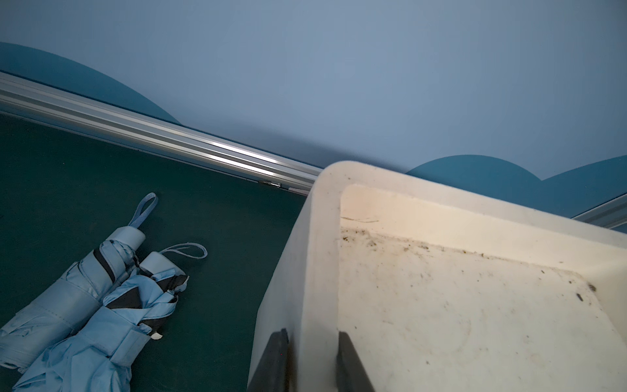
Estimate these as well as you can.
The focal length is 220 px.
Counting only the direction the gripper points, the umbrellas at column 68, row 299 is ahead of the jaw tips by 0.107 m.
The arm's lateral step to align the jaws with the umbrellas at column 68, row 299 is 0.256 m left.
